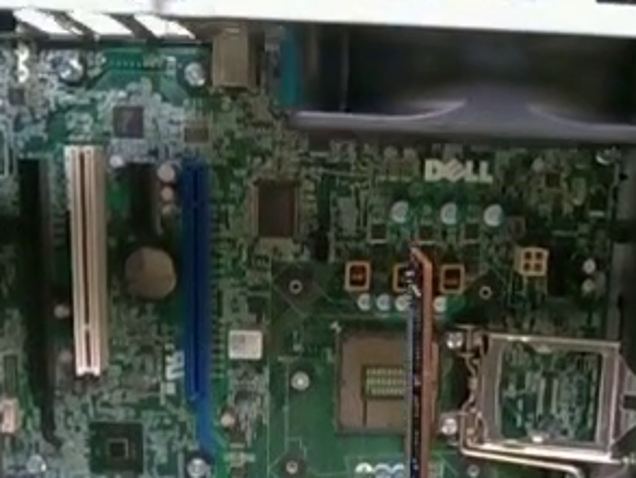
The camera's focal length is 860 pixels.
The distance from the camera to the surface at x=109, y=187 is 33.7 centimeters.
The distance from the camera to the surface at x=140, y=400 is 34.6 centimeters.
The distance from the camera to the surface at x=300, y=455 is 34.7 centimeters.
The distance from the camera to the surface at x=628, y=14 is 17.5 centimeters.
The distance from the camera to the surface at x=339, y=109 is 20.1 centimeters.
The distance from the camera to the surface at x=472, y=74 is 19.4 centimeters.
